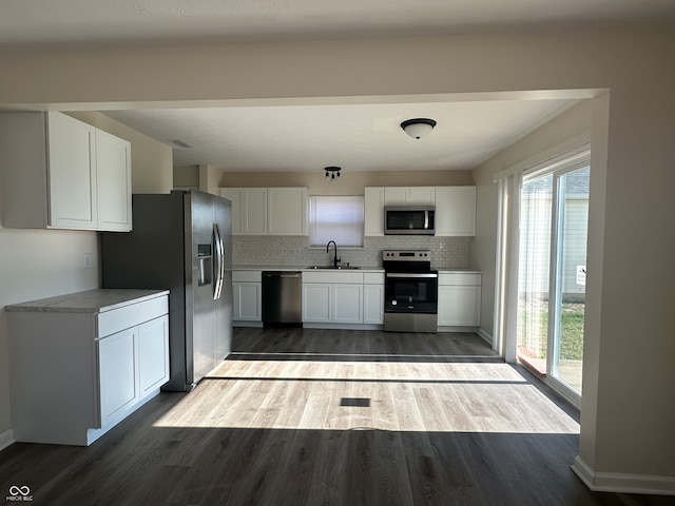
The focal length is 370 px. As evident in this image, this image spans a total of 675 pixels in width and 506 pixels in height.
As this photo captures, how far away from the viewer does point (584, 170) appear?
9.65 feet

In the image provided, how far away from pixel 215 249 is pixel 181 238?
1.66 ft

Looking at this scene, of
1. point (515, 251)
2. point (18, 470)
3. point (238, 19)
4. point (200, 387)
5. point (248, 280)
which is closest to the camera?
point (238, 19)

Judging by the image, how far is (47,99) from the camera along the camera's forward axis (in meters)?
2.17

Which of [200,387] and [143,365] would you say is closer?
[143,365]

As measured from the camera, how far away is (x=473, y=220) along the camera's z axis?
5500 mm

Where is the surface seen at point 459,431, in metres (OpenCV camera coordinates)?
(0.86, 1.26, 2.62)

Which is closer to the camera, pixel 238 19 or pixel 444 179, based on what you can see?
pixel 238 19

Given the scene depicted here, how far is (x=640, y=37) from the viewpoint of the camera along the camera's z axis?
1905 millimetres

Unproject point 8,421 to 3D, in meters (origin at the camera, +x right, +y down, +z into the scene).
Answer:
(-2.15, 1.10, 2.44)

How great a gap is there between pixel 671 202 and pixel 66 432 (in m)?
3.82

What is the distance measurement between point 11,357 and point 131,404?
80 cm

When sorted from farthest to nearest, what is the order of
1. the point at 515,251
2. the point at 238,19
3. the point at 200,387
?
1. the point at 515,251
2. the point at 200,387
3. the point at 238,19

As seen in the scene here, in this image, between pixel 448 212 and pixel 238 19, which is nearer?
pixel 238 19

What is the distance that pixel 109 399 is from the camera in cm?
248

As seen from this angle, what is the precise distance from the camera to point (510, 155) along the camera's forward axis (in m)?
4.15

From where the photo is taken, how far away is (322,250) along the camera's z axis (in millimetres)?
6047

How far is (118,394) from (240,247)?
3731 mm

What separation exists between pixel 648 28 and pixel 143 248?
12.1 feet

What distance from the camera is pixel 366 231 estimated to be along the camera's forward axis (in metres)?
5.65

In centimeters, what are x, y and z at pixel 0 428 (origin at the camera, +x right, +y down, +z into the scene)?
(-217, 113, 239)

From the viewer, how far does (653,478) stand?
202cm

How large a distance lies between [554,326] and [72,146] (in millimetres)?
4096
